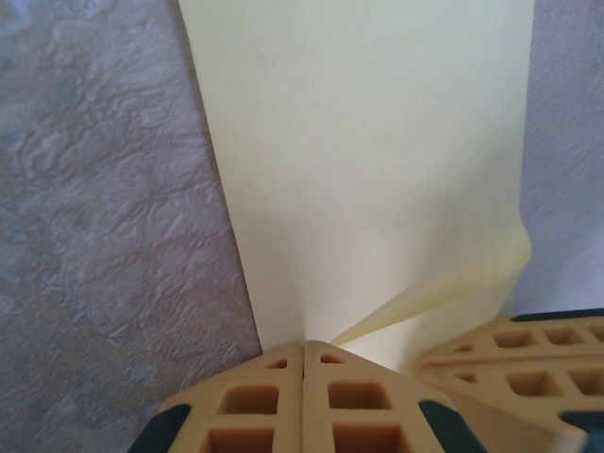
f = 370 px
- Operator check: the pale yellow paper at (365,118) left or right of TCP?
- right
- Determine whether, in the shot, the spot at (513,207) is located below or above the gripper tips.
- above
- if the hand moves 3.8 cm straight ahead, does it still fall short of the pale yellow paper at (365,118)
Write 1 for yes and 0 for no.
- 0
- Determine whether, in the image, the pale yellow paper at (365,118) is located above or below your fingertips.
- above
